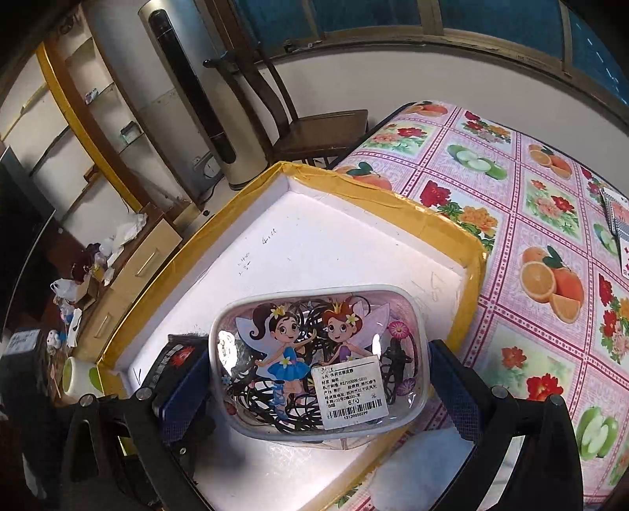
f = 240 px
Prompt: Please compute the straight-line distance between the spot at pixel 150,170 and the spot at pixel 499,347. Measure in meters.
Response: 2.05 meters

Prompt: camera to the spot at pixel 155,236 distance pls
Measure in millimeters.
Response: 1269 millimeters

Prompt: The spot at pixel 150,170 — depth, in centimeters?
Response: 137 centimeters

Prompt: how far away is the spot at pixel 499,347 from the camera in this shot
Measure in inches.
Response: 6 inches

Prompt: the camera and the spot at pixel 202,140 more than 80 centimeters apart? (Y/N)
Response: Y

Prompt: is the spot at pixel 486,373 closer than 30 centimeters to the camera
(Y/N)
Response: Y

